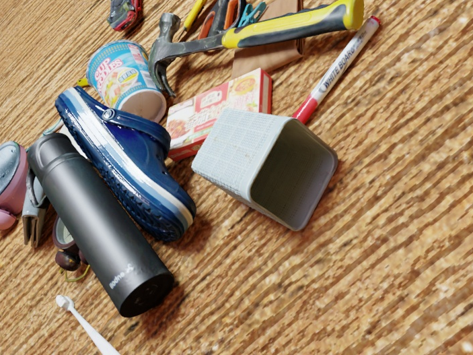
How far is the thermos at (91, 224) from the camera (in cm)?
72.2
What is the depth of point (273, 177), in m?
0.585
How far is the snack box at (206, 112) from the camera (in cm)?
76.4
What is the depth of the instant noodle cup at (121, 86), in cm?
87.3
